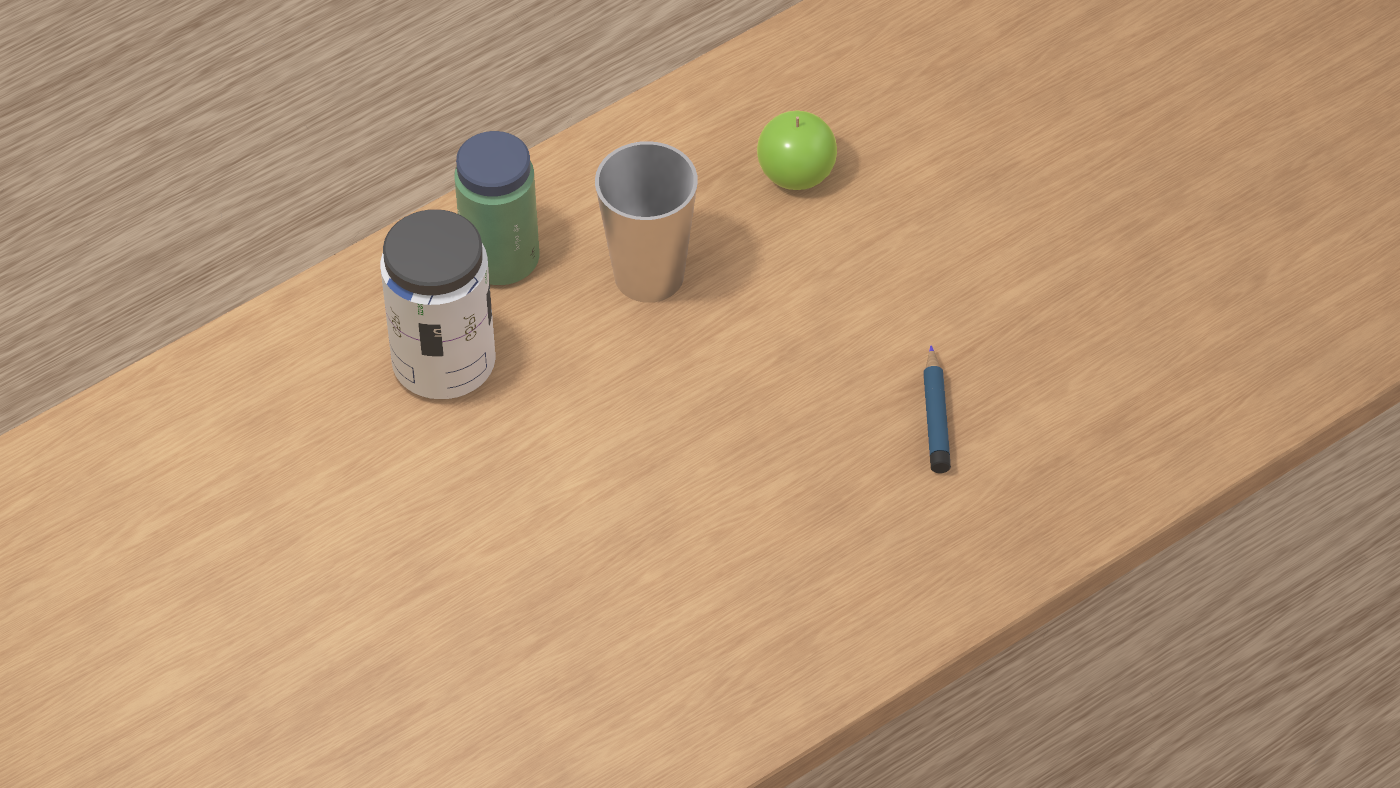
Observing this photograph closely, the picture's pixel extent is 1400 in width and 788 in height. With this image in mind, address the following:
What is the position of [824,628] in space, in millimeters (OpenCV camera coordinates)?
(91, 171, 2897)

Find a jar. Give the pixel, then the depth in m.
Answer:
[438,304], 2.927 m

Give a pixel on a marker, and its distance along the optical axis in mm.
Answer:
(936,415), 2994 mm

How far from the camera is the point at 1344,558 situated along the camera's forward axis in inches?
147.48

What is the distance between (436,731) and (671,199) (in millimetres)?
477

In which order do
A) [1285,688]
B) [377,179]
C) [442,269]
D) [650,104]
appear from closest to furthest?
1. [442,269]
2. [650,104]
3. [1285,688]
4. [377,179]

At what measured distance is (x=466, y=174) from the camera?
3000mm

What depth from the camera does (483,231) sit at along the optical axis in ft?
9.958

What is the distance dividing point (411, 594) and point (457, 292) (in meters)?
0.225

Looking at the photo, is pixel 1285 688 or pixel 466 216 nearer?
pixel 466 216

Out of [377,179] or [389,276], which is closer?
[389,276]

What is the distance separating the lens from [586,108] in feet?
13.429

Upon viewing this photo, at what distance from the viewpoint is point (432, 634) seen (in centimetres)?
289.8

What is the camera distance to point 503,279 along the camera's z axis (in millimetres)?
3080

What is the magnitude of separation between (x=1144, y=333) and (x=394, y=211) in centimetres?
116.3

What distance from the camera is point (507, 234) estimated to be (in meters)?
3.038

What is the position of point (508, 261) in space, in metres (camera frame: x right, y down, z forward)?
(-0.148, -0.102, 3.064)

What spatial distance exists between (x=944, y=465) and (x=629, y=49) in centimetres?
126.7

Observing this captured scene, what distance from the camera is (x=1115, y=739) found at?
11.902 ft
